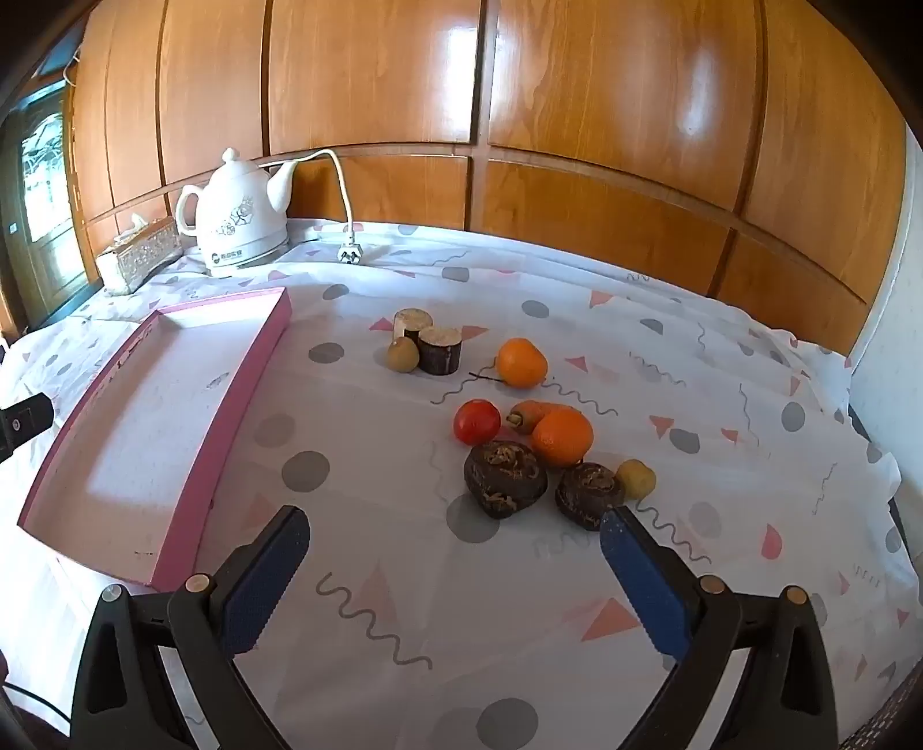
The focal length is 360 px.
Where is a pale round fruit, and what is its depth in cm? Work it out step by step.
Pixel: (402, 357)
Edges: (402, 336), (402, 372)
Size in pixels = 372 - 336 = 36 px
True size ≈ 2.7 cm
Distance = focal length · true size / size in pixels = 360 · 2.7 / 36 = 27.0 cm
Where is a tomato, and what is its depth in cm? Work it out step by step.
Pixel: (476, 426)
Edges: (453, 422), (501, 422)
Size in pixels = 501 - 453 = 48 px
True size ≈ 2.9 cm
Distance = focal length · true size / size in pixels = 360 · 2.9 / 48 = 21.8 cm
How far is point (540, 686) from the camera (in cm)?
11.7
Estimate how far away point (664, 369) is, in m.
0.31
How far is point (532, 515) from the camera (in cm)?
19.0
